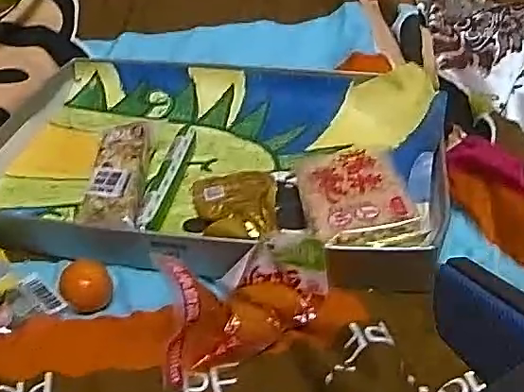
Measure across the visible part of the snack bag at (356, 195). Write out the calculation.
Physical size ≈ 7.2 cm
Edges: (303, 208), (404, 185)
Size in pixels = √((404 − 303)² + (208 − 185)²) = 104 px
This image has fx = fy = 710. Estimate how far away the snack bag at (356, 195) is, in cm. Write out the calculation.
Distance from the camera = focal length × physical size ÷ size in pixels = 710 × 7.2 ÷ 104 = 49.2 cm
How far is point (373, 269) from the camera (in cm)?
40.3
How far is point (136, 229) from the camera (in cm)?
43.9
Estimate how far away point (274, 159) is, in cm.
56.4
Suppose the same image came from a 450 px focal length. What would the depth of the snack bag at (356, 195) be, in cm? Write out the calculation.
Distance from the camera = focal length × physical size ÷ size in pixels = 450 × 7.2 ÷ 104 = 31.2 cm
